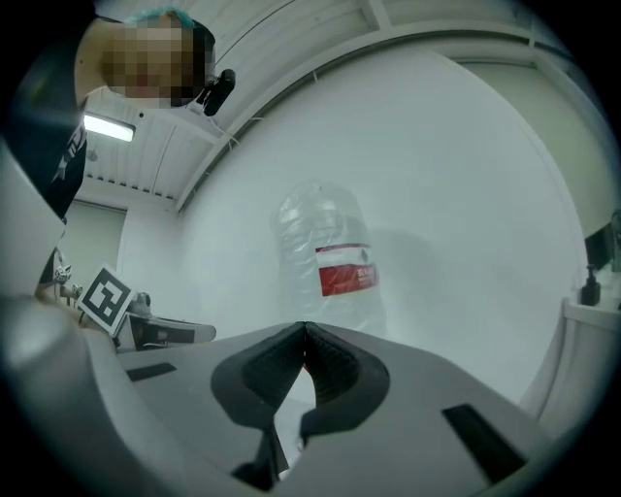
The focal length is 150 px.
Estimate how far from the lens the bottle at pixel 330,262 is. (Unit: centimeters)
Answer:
28.9
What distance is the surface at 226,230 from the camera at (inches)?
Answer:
42.8
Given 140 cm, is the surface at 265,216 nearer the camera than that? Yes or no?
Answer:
Yes
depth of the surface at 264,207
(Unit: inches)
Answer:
34.0
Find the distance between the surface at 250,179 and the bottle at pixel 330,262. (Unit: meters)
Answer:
1.035
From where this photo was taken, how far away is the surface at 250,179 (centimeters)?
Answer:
101.2
